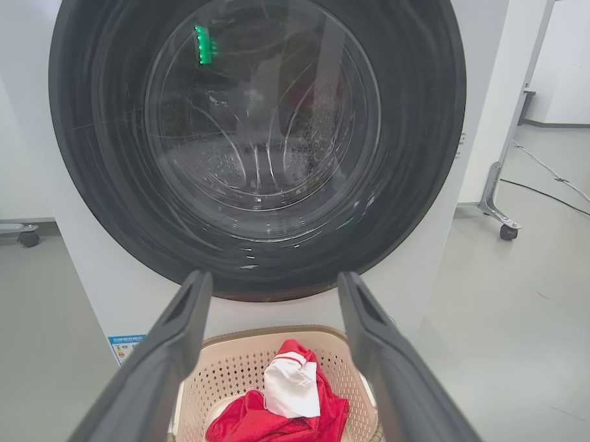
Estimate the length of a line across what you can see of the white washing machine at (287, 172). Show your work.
Actual size ~ 56.8 cm
Edge pixels: (38, 172), (463, 172)
Size in pixels = 463 - 38 = 425 px
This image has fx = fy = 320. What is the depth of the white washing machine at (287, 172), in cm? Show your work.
Distance = focal length * actual size / size in pixels = 320 * 56.8 / 425 = 42.8 cm
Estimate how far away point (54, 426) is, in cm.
53.4
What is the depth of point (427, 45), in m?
0.323
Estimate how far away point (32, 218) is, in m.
1.067
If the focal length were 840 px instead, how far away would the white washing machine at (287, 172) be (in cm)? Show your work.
Distance = focal length * actual size / size in pixels = 840 * 56.8 / 425 = 112.3 cm
